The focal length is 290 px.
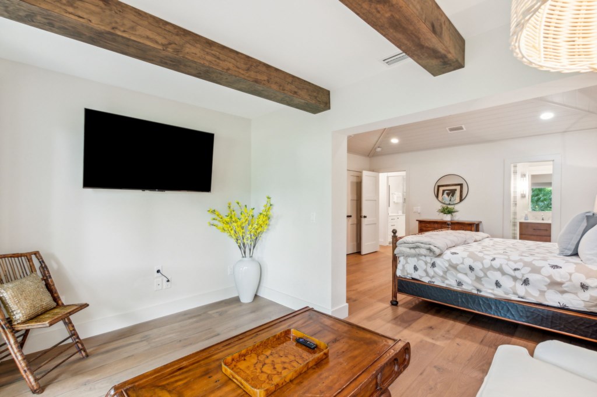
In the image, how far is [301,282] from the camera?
3.33 m

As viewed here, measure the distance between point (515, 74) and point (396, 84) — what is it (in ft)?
2.78

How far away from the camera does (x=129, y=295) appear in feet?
9.59

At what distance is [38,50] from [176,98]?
1185 mm

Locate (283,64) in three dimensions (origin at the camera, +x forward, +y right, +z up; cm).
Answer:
(244, -13, 114)

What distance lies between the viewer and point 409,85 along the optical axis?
7.86 feet

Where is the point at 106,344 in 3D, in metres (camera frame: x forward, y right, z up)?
(2.53, -1.69, -1.29)

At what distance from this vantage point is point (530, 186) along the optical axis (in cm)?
573

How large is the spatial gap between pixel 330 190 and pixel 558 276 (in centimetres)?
209

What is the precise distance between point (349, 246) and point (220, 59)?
5249mm

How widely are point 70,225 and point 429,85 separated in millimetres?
3322

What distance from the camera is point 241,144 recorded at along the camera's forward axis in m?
3.90

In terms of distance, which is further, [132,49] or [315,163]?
[315,163]

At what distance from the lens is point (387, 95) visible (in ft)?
8.34

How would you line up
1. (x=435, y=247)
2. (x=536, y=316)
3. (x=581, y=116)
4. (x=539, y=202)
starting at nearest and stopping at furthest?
(x=536, y=316)
(x=435, y=247)
(x=581, y=116)
(x=539, y=202)

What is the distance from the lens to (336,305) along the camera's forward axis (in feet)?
10.1

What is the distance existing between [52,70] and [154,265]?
6.61ft

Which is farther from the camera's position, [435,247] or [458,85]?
[435,247]

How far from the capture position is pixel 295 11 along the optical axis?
1780 millimetres

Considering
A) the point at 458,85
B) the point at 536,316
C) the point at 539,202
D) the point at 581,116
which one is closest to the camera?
the point at 458,85

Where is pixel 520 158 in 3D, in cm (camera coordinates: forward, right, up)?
(520, 400, 73)

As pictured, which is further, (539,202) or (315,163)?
(539,202)

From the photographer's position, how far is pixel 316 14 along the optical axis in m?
1.81
